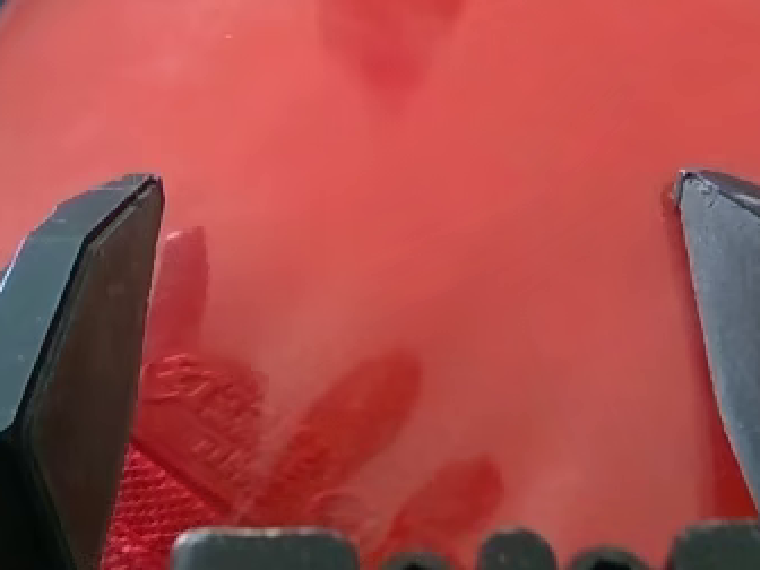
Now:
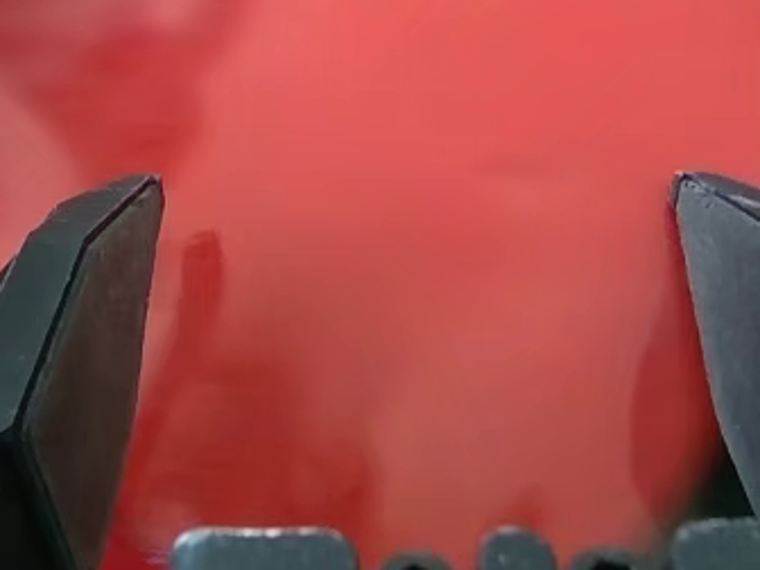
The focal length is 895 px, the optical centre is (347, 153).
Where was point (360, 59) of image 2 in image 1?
[509, 67]
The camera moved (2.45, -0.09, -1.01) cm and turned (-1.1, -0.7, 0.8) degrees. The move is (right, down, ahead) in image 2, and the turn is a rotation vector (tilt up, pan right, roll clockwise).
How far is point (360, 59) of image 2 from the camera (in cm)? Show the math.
Same point in image 1: (509, 67)
Lens distortion: small
Corrected for the turn = (509, 67) rotated by (1.1, 0.7, -0.8) degrees = (519, 47)
Parallax in x = 519 − 360 = 159 px
Pixels from centre = 519 − 347 = 172 px
Depth = (focal length × move right − pixels from centre × move ahead) / parallax = (895 × 2.45 − 172 × (-1.01)) / 159 = (2192.75 − (-173.72)) / 159 = 2366.47 / 159 = 14.9 cm
